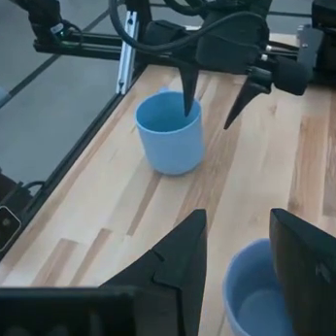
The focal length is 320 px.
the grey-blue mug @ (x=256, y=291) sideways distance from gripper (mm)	right 38
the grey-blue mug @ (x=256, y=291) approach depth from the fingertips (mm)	164
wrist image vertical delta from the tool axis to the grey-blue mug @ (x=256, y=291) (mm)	down 179
